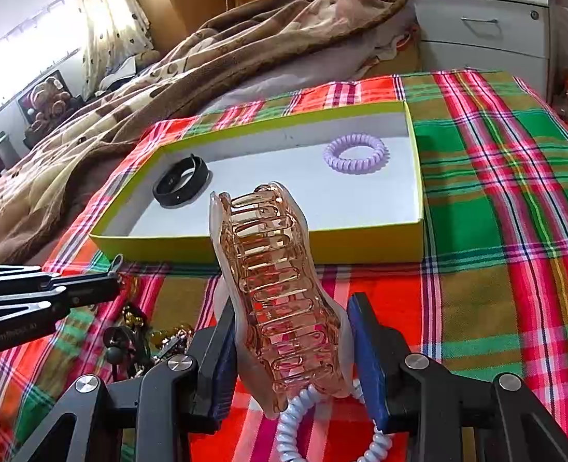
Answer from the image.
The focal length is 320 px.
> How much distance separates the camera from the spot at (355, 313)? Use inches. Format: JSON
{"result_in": 4.1}
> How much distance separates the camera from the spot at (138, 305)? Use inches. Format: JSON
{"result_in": 8.7}
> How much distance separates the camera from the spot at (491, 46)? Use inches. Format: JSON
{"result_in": 23.0}
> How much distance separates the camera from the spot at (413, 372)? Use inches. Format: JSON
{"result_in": 2.8}
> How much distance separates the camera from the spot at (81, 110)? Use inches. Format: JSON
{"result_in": 52.9}
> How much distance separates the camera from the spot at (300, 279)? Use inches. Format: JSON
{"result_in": 4.1}
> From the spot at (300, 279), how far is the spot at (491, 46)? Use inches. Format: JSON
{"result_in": 33.7}
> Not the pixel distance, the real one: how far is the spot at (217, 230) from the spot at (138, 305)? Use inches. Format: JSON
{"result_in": 6.1}
